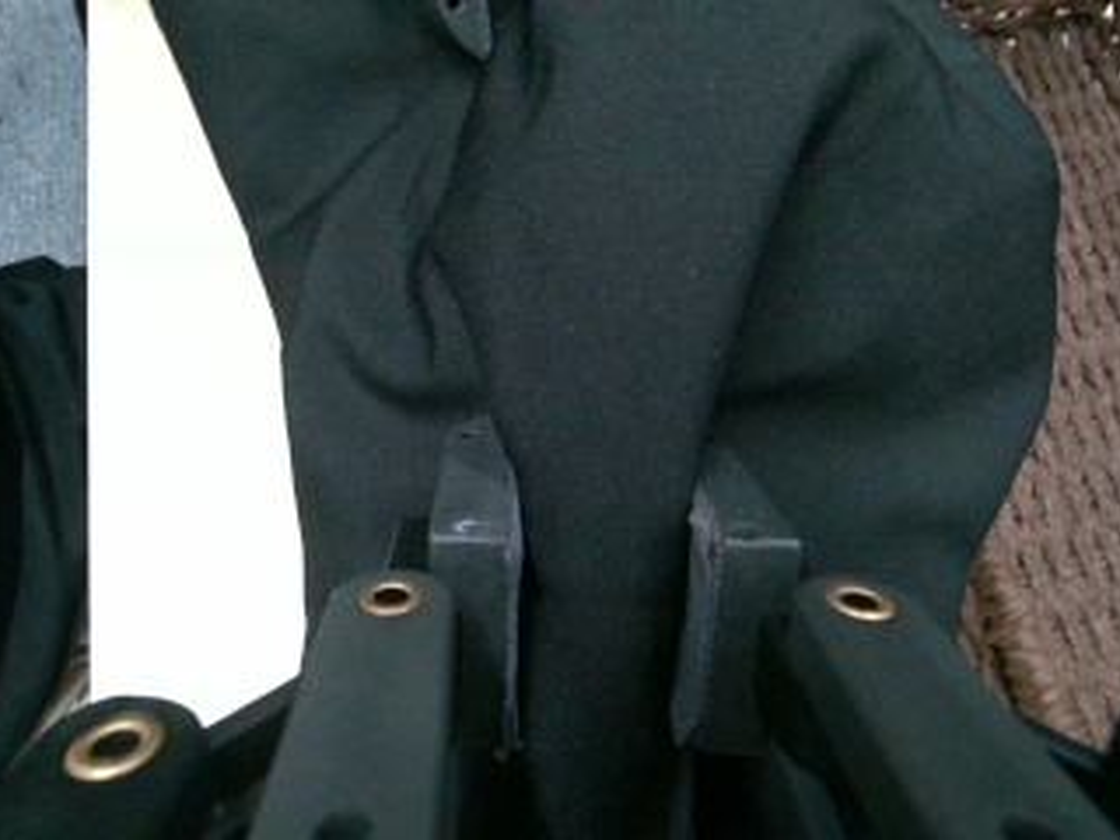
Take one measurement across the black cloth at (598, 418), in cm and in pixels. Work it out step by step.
True size ≈ 12.1 cm
Edges: (288, 418), (1037, 418)
Apparent size = 1037 − 288 = 749 px
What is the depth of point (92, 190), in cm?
32.6
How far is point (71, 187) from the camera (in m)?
1.068
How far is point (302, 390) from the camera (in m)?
0.131
